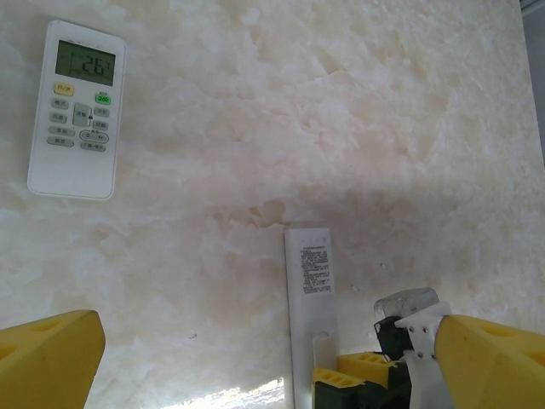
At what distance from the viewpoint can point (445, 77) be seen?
0.498 m

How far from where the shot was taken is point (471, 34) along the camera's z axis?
55.0 cm

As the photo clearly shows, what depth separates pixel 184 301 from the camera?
276mm

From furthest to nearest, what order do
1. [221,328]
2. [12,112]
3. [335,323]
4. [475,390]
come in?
1. [335,323]
2. [221,328]
3. [12,112]
4. [475,390]

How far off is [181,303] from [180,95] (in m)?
0.180

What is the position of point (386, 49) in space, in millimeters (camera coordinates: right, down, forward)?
(158, -208, 439)

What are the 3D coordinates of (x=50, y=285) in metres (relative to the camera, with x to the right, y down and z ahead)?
(-0.152, 0.055, 0.233)

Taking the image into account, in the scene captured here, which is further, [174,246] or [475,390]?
[174,246]

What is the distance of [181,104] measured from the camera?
29.6cm

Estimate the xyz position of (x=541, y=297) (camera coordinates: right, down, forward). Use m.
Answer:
(0.453, 0.149, 0.547)

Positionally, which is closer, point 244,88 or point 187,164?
point 187,164

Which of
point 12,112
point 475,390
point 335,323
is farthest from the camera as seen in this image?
point 335,323

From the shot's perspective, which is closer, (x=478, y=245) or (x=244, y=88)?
(x=244, y=88)

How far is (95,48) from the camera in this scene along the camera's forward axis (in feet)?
0.831

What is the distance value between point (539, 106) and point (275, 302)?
2.227 ft

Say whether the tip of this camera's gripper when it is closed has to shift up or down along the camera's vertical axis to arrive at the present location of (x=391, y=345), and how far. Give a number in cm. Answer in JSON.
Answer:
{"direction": "down", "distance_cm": 5.4}

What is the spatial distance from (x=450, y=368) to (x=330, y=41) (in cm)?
38.9

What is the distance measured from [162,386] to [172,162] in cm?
18.0

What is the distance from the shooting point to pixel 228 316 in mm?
292

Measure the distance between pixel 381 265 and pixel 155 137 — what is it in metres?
0.278

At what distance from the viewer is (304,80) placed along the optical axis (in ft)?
1.202

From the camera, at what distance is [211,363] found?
27.9 centimetres

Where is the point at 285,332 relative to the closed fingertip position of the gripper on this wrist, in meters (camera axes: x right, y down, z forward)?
(0.017, 0.084, 0.222)

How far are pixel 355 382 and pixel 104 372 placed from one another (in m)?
0.184

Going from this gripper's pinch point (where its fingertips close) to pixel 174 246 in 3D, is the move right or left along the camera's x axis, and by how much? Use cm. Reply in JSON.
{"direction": "left", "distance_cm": 7.8}

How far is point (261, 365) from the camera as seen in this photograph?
0.300 m

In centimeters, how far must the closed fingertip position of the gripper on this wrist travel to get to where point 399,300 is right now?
14.6
